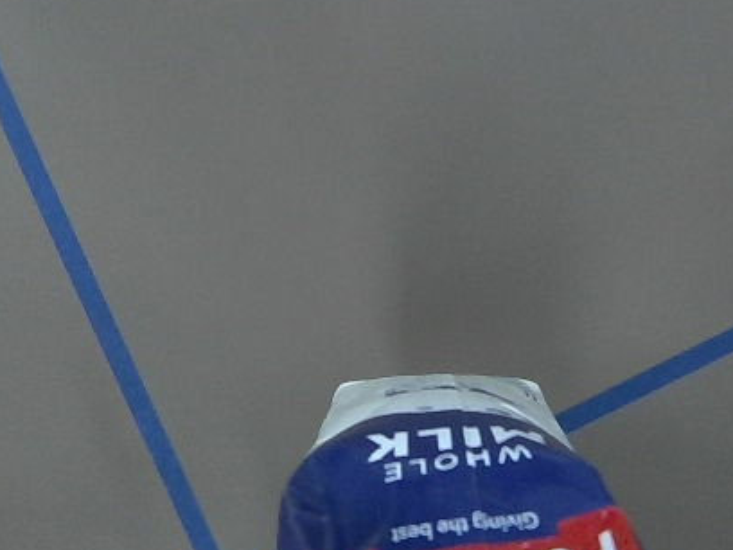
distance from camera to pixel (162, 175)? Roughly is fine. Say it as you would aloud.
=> fifteen inches
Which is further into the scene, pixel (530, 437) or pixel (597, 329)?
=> pixel (597, 329)
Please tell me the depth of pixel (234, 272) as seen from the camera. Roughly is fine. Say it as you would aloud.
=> fifteen inches
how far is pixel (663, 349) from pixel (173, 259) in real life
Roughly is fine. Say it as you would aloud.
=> nine inches
